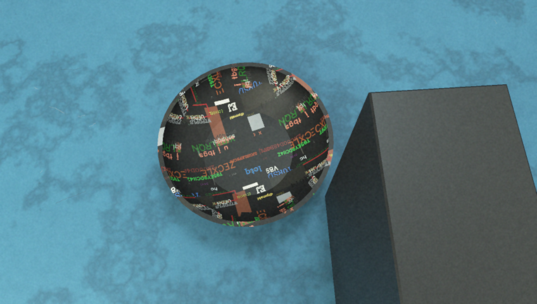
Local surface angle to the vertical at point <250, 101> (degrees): 53
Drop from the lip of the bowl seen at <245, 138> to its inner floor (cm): 2.8
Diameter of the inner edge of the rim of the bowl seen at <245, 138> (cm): 11.9
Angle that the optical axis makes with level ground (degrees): 70
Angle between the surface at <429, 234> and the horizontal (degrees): 0
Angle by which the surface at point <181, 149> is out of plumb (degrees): 46
